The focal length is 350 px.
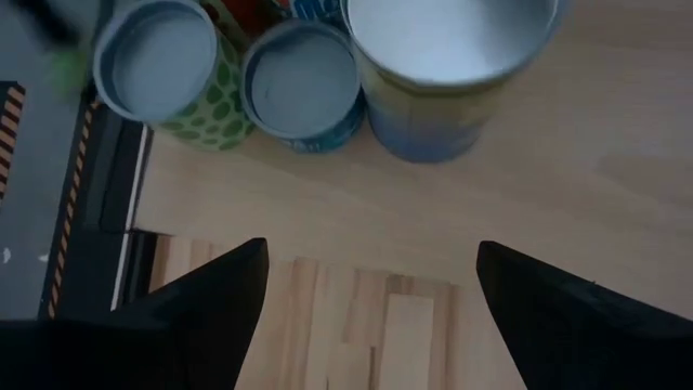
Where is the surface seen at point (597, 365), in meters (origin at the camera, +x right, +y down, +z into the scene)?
(0.046, 0.031, 0.065)

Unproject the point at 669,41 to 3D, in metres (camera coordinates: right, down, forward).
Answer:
(0.171, -0.084, 0.185)

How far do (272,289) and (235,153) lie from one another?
0.181 meters

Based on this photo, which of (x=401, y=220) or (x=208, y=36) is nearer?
(x=208, y=36)

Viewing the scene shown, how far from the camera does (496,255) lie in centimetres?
9.7

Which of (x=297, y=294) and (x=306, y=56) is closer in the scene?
(x=306, y=56)

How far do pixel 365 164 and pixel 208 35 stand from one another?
0.334ft

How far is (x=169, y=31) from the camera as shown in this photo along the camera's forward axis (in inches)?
6.86

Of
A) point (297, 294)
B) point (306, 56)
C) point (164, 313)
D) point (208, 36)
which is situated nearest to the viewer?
point (164, 313)

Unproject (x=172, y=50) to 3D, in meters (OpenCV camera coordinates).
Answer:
(-0.088, -0.074, 0.173)

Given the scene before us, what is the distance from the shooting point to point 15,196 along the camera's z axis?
139.6 cm

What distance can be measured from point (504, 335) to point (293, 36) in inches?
6.73

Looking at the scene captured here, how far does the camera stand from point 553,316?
75 millimetres

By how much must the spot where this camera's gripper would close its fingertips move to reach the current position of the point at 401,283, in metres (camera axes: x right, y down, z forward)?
(0.039, 0.061, 0.221)

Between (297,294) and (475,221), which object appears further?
(297,294)

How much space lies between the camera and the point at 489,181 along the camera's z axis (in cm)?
18.9

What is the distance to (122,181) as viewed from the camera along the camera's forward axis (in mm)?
202

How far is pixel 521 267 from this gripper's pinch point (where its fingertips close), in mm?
40

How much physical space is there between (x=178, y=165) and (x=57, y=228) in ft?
5.026

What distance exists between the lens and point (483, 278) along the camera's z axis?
10.5 cm

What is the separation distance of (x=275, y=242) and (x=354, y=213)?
0.049 meters

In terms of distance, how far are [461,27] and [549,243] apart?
13.0 centimetres

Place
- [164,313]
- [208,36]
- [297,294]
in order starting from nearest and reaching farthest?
1. [164,313]
2. [208,36]
3. [297,294]

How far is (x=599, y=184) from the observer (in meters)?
0.181

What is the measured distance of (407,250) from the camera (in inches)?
7.47

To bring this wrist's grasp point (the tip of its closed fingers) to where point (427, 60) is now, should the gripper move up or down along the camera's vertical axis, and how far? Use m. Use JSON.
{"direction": "up", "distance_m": 0.059}

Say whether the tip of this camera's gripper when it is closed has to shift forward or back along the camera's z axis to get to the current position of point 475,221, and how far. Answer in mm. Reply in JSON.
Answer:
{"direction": "forward", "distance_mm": 78}
